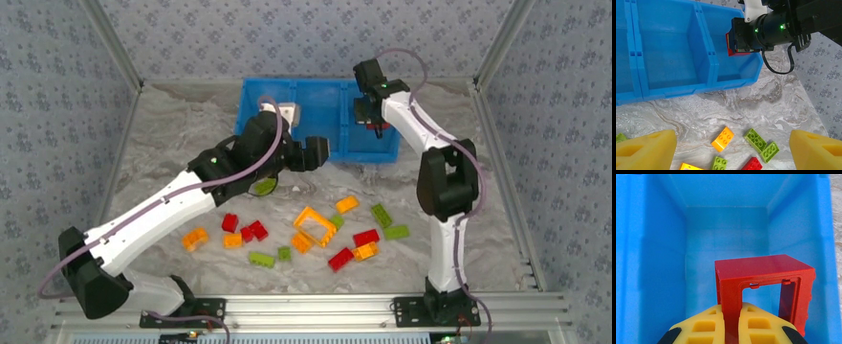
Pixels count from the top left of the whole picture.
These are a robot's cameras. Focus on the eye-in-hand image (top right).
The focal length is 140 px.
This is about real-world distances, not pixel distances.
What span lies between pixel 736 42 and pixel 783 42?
9.4 cm

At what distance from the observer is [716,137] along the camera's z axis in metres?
0.365

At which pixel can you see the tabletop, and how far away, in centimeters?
[732,106], 42.4 centimeters

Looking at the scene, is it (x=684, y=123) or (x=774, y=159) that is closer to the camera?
(x=684, y=123)

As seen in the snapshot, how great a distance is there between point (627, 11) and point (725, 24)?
0.279 metres

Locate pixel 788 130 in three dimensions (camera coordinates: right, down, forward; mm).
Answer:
(200, 157, 478)

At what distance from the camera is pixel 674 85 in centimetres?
37.2

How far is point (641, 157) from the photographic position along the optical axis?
60 mm

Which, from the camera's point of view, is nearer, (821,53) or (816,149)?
(816,149)

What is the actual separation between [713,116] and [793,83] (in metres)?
0.390

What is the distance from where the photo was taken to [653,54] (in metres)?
0.380

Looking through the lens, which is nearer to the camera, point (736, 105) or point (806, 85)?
point (736, 105)

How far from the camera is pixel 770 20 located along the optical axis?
0.214 m

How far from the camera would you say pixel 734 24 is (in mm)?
269

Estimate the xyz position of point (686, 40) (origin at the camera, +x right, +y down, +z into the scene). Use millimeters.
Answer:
(-142, -144, 445)

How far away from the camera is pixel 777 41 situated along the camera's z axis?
0.223 meters

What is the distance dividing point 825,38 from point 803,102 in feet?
0.940

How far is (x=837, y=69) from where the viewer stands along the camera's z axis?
56.1cm
